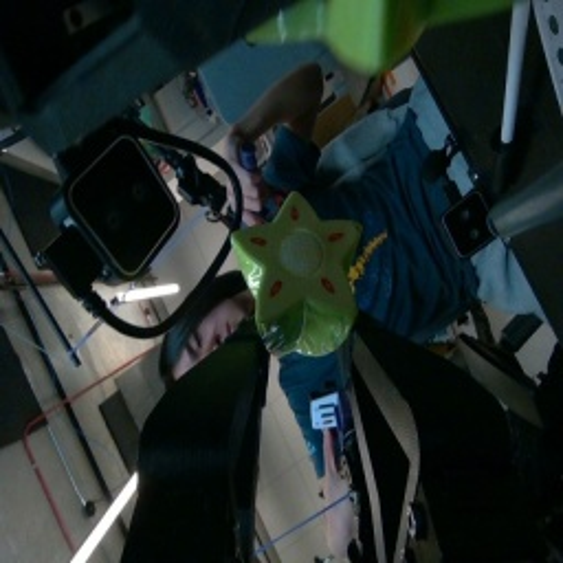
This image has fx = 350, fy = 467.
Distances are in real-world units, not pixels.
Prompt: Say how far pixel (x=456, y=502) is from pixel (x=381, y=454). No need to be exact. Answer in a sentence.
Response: A straight line from pixel (x=456, y=502) to pixel (x=381, y=454) would be 4 cm long.

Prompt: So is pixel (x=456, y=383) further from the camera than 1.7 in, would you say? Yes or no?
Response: yes

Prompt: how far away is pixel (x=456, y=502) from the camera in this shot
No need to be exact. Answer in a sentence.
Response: Relative to the camera, pixel (x=456, y=502) sits at a depth of 7 cm.

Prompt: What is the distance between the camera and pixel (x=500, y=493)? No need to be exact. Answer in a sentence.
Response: Measured from the camera, pixel (x=500, y=493) is 7 cm away.

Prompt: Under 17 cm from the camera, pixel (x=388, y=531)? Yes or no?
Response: yes

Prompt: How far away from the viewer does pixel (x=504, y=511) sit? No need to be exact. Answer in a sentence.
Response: Pixel (x=504, y=511) sits 7 cm from the camera.

